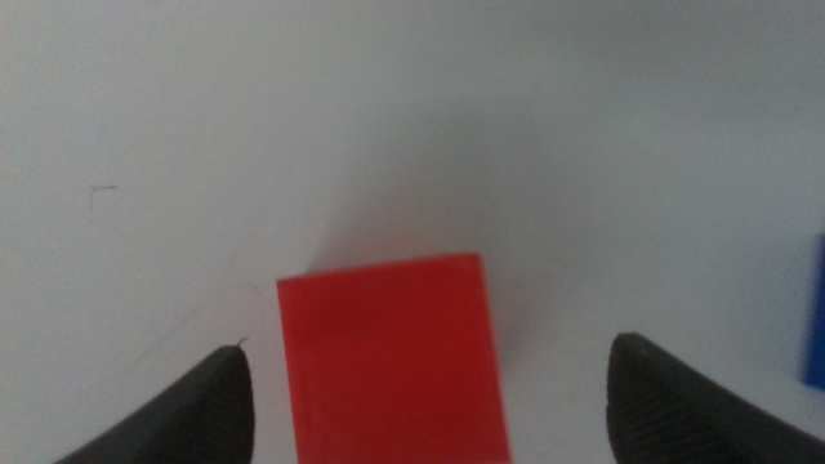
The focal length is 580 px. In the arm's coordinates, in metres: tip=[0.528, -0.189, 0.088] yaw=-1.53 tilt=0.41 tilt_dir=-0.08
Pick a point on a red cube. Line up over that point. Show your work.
Red cube: at (389, 355)
Spot straight below the gripper: (427, 350)
Offset right in the image ≈ -0.010 m
Offset up in the image ≈ -0.001 m
Image right, in the arm's axes = (cos(yaw), sin(yaw)) = (cos(-1.53), sin(-1.53)) = (0.041, -0.999)
Image up, in the arm's axes = (-sin(yaw), cos(yaw)) = (0.999, 0.041)
Move = offset right × image right + offset up × image up = -0.010 × (0.041, -0.999) + (-0.001) × (0.999, 0.041) = (-0.001, 0.010) m
New position = tip + move = (0.528, -0.189) + (-0.001, 0.010) = (0.527, -0.179) m
Length of the move = √((-0.001)² + 0.010²) = 0.010 m
Already lined up (within 0.02 m)? 0.010 < 0.02, so yes
